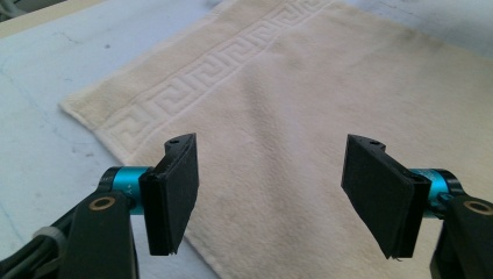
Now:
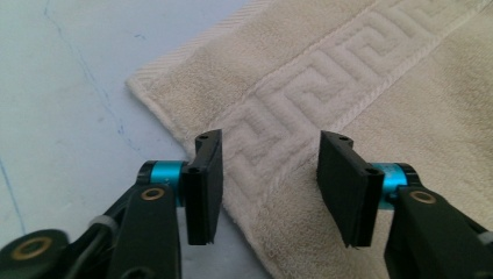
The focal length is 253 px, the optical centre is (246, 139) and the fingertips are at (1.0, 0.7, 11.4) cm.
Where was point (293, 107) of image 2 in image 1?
[157, 106]
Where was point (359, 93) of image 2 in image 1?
[196, 96]
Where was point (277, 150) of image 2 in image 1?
[146, 128]
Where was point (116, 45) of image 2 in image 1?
[52, 85]
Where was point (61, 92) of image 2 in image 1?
[14, 114]
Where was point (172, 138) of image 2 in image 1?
[87, 130]
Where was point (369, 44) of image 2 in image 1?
[204, 71]
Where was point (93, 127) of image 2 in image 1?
[36, 130]
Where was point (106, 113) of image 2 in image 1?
[45, 122]
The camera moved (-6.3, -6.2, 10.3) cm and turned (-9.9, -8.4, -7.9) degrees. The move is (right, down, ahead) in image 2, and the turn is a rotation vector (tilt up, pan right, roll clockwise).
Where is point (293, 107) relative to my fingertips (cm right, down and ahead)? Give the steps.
Same point in image 1: (157, 106)
Lens distortion: small
Without the rotation = (157, 106) rotated by (9.9, 8.4, 7.9) degrees = (202, 53)
Disparity in x = 202 − 293 = -91 px
Pixels from centre = 202 − 246 = -44 px
Depth = (focal length × move right − pixels from centre × move ahead) ÷ disparity = (253 × (-6.3) − (-44) × 10.3) ÷ (-91) = (-1593.9 − (-453.2)) ÷ (-91) = -1140.7 ÷ (-91) = 12.5 cm
Right of the camera = (x − centre x) × depth ÷ focal length = (293 − 246) × 12.5 ÷ 253 = 2.3 cm
Down from the camera = (y − centre y) × depth ÷ focal length = (107 − 139) × 12.5 ÷ 253 = -1.6 cm
Offset = (right, down, depth) − fingertips = (2.3, -1.6, 12.5) − (1.0, 0.7, 11.4) = (1.3, -2.3, 1.1) cm
Is that point where the fingertips would close? no
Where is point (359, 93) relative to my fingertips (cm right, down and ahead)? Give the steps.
Same point in image 1: (196, 96)
Lens distortion: small
Without the rotation = (196, 96) rotated by (9.9, 8.4, 7.9) degrees = (242, 46)
Disparity in x = 242 − 359 = -117 px
Pixels from centre = 242 − 246 = -4 px
Depth = (focal length × move right − pixels from centre × move ahead) ÷ disparity = (253 × (-6.3) − (-4) × 10.3) ÷ (-117) = (-1593.9 − (-41.2)) ÷ (-117) = -1552.7 ÷ (-117) = 13.3 cm
Right of the camera = (x − centre x) × depth ÷ focal length = (359 − 246) × 13.3 ÷ 253 = 5.9 cm
Down from the camera = (y − centre y) × depth ÷ focal length = (93 − 139) × 13.3 ÷ 253 = -2.4 cm
Offset = (right, down, depth) − fingertips = (5.9, -2.4, 13.3) − (1.0, 0.7, 11.4) = (4.9, -3.1, 1.9) cm
Is that point where the fingertips would close? no
